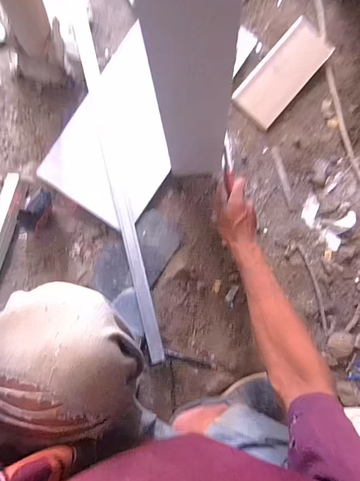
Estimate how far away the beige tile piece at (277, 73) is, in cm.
60.6
